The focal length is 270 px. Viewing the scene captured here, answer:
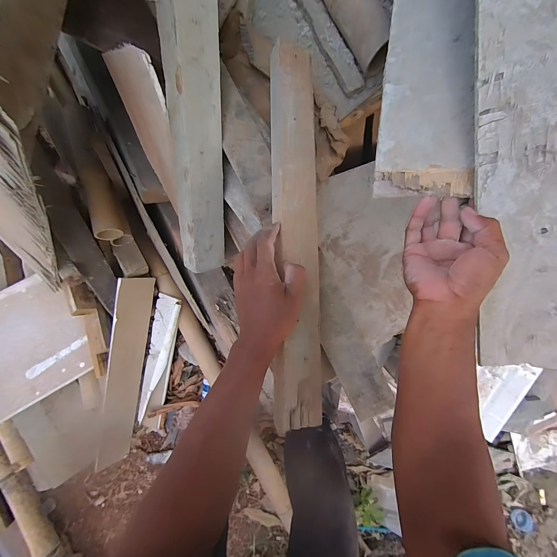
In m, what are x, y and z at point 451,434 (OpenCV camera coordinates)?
(0.157, 0.141, 0.240)

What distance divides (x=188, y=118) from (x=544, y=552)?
61.58 inches

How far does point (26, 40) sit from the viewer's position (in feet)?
1.248

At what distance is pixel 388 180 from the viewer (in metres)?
0.300

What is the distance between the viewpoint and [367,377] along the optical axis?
1.246ft

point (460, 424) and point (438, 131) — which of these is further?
point (438, 131)

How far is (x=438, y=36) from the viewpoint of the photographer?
29.6cm

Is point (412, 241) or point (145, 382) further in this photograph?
point (145, 382)

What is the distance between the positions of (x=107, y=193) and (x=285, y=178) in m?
0.557

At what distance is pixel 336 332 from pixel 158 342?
739 mm

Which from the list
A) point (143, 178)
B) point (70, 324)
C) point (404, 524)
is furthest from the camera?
point (70, 324)

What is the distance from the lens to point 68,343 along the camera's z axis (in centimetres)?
86.0

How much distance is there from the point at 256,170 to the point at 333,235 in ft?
0.604

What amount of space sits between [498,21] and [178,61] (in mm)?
333

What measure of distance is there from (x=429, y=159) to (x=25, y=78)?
581 millimetres

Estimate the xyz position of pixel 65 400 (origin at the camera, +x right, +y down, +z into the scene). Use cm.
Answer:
(-74.5, 42.6, 92.8)

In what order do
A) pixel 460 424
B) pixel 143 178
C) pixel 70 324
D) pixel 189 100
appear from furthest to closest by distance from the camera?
pixel 70 324
pixel 143 178
pixel 189 100
pixel 460 424

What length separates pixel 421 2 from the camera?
0.300 metres

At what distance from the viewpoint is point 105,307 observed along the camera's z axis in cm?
83.1

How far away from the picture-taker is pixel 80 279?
2.253 ft

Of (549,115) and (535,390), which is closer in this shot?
(549,115)

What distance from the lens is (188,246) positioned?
1.467ft

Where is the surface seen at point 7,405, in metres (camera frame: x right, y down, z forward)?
(-0.820, 0.383, 0.803)
